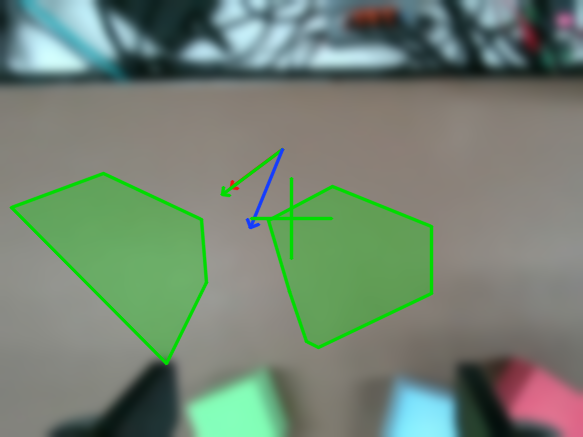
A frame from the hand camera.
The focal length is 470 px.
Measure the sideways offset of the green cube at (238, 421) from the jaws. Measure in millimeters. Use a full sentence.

The side offset from the fingertips to the green cube at (238, 421) works out to 78 millimetres left.

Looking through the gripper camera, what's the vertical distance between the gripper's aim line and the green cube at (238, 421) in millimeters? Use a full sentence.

In the gripper's frame, the green cube at (238, 421) sits relative to its pointing line, up or down, at 129 millimetres down.

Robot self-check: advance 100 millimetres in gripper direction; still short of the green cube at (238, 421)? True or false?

True.

